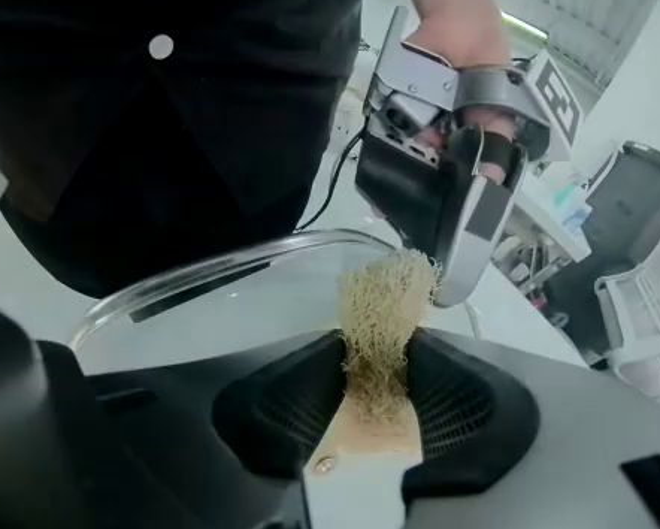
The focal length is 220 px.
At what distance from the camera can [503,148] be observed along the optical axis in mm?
96

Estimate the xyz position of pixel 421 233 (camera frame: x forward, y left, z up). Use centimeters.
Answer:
(14.2, -6.1, 1.9)

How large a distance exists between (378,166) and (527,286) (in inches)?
32.41

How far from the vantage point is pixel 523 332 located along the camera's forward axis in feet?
0.663

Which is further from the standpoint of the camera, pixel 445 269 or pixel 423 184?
pixel 423 184

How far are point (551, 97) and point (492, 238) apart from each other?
107 mm

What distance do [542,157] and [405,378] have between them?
6.61 inches

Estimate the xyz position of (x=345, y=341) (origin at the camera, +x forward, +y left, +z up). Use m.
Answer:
(0.108, -0.007, -0.037)

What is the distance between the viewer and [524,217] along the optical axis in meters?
0.542

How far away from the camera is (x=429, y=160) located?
0.135 m

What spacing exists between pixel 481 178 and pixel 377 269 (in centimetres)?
7.5

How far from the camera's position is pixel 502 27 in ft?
0.242

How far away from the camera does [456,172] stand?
0.370 ft

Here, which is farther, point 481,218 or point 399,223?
point 399,223

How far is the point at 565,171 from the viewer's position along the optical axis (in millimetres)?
846

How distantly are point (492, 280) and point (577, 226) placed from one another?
66.3cm

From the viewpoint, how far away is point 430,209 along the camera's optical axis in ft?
0.451

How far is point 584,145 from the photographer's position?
0.689m

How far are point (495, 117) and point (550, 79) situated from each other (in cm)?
5.7

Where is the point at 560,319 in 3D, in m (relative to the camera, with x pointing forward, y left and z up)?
(0.804, -1.132, -0.351)
